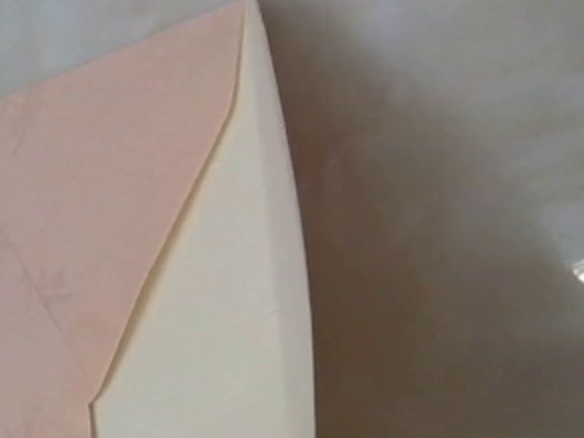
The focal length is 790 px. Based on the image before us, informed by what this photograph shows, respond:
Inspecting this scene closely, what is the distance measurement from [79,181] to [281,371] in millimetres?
64

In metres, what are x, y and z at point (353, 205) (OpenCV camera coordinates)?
(0.011, -0.002, 0.138)

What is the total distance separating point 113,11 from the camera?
0.167 m

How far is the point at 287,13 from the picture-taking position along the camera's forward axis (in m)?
0.143

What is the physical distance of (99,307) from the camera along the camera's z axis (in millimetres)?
168

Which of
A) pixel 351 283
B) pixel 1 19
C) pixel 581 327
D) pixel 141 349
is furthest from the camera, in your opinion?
pixel 1 19

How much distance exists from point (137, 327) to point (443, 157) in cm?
7.3

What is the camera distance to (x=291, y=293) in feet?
0.466

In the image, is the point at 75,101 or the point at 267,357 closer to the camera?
the point at 267,357

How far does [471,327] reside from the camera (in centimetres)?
12.7

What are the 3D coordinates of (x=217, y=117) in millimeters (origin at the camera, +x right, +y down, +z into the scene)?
(-14, -19, 150)

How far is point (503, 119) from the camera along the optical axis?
0.401ft

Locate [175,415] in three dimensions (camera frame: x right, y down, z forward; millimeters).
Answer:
(-23, 39, 157)

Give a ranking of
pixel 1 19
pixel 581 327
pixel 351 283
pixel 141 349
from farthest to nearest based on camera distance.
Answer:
pixel 1 19 > pixel 141 349 > pixel 351 283 > pixel 581 327

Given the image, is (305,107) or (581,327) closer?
(581,327)

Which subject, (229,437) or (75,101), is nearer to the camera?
(229,437)

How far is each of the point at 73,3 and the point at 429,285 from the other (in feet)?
0.334

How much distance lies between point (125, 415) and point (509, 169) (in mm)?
94

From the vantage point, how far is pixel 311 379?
141mm

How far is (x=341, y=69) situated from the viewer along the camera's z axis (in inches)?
5.42

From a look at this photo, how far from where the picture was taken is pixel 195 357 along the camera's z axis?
0.153 meters
